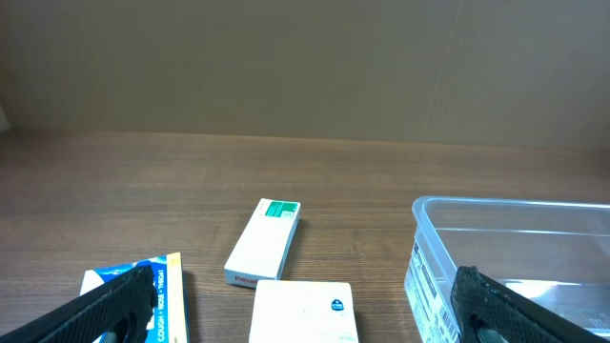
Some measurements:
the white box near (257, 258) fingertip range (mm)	216
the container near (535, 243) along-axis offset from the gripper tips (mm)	166
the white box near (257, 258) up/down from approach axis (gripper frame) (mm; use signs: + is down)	+135
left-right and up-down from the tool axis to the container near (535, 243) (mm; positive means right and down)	(+223, +120)
